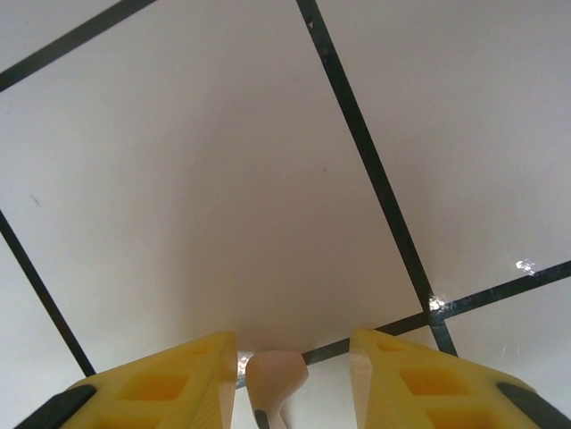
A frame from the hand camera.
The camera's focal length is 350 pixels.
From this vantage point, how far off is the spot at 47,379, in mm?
108 mm

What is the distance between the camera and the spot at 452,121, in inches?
3.2 in

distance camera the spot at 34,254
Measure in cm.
10.0 cm

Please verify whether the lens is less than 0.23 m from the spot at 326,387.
yes

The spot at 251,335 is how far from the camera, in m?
0.098 m

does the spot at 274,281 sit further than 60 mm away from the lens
yes

